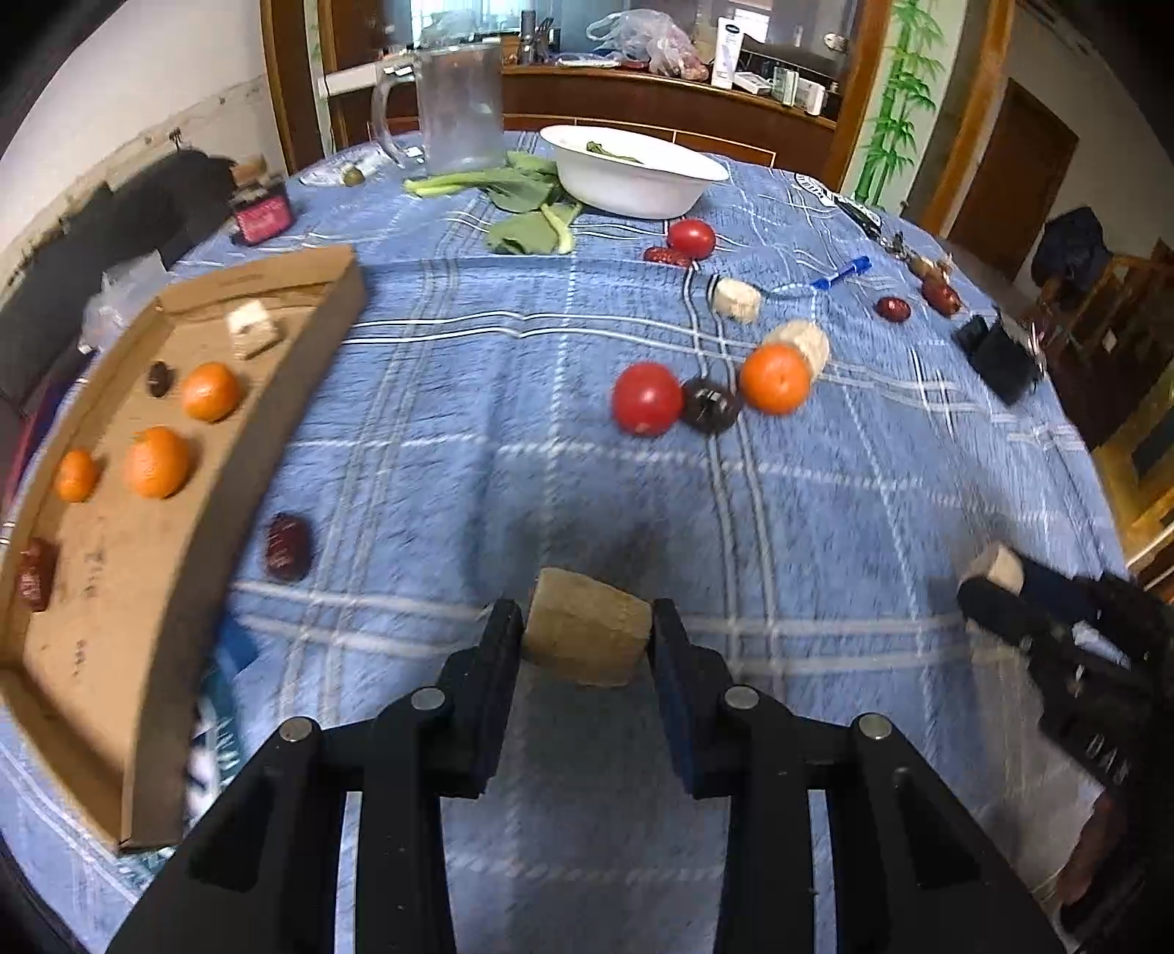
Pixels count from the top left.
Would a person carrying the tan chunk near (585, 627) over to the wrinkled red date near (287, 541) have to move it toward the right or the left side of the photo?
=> Left
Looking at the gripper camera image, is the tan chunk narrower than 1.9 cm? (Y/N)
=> N
